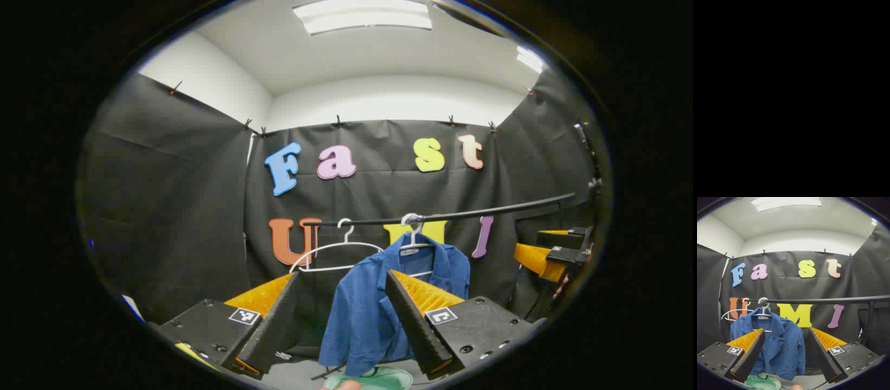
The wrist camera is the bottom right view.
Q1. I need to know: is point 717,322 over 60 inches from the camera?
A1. No.

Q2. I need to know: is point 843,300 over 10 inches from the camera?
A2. No.

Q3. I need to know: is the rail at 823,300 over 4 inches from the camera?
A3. Yes.

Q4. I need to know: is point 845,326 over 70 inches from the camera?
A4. No.

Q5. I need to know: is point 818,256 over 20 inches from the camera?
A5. Yes.

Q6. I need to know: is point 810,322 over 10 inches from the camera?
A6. Yes.

